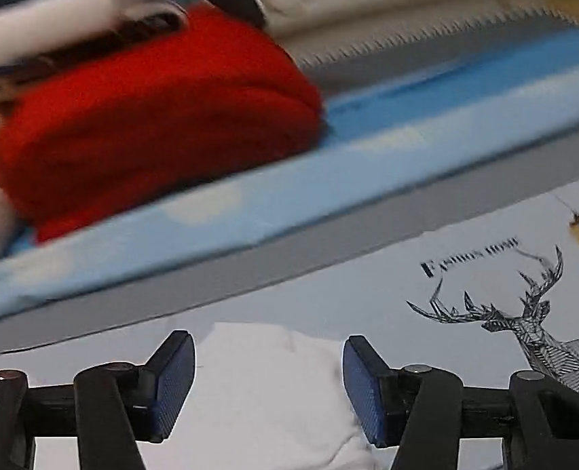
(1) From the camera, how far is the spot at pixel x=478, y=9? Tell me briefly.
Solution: The z-distance from the camera to the spot at pixel x=478, y=9 is 1.277 meters.
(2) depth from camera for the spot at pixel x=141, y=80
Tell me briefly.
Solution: Relative to the camera, the spot at pixel x=141, y=80 sits at a depth of 0.766 meters.
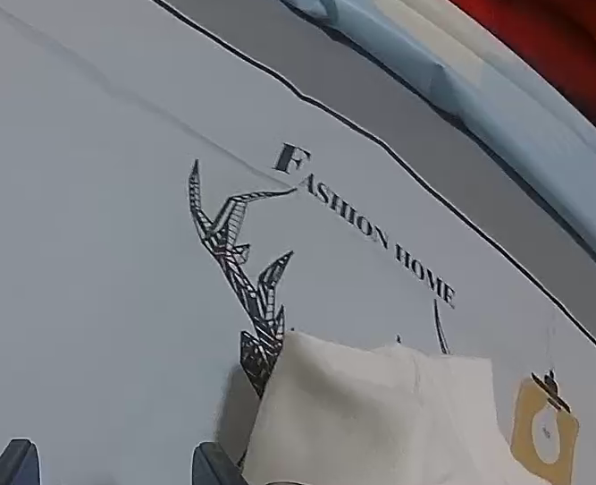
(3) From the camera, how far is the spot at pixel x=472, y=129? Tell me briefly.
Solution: The z-distance from the camera to the spot at pixel x=472, y=129 is 0.496 meters.
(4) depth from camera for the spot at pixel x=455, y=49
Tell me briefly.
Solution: Relative to the camera, the spot at pixel x=455, y=49 sits at a depth of 0.515 meters.
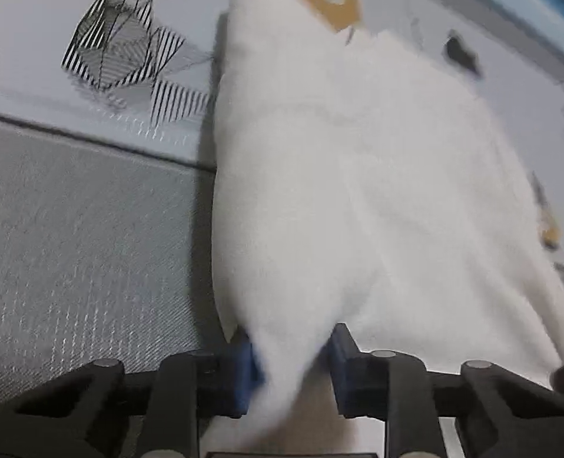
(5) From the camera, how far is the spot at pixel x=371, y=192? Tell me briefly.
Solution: The z-distance from the camera to the spot at pixel x=371, y=192 is 0.209 meters.
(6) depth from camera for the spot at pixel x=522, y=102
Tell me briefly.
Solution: Relative to the camera, the spot at pixel x=522, y=102 sits at a depth of 0.446 meters.
